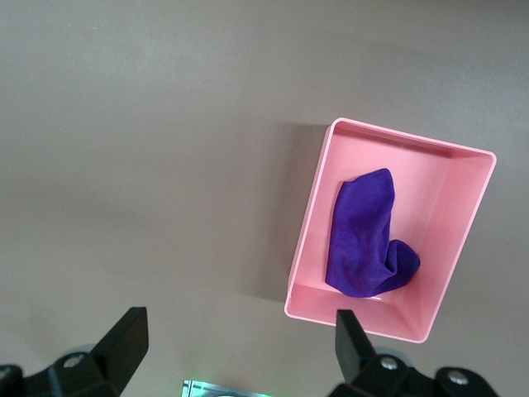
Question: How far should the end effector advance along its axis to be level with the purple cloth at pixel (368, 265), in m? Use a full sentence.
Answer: The purple cloth at pixel (368, 265) lies ahead of the gripper tips, along the gripper axis, by 0.378 metres.

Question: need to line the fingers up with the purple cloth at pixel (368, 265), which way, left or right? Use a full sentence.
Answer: Compared with the jaws, the purple cloth at pixel (368, 265) is off to the right.

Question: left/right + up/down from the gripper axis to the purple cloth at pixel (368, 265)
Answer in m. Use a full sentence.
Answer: To center the purple cloth at pixel (368, 265) on the tool axis, the gripper moves 0.190 metres right and 0.098 metres down.

